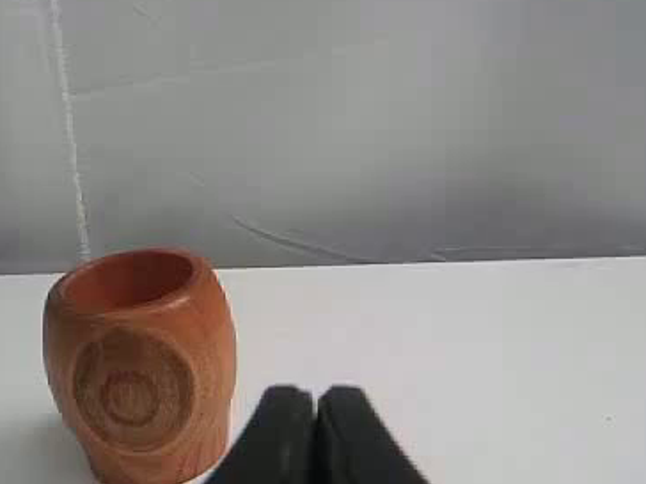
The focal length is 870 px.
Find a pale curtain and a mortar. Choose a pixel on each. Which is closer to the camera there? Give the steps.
Pale curtain: at (410, 57), depth ≈ 77.8 cm
Mortar: at (139, 367), depth ≈ 45.0 cm
Compare the depths: 45.0 < 77.8
Closer to the camera: mortar
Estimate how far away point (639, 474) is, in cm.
47.1
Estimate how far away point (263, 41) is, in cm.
78.9
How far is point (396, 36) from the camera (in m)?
0.772
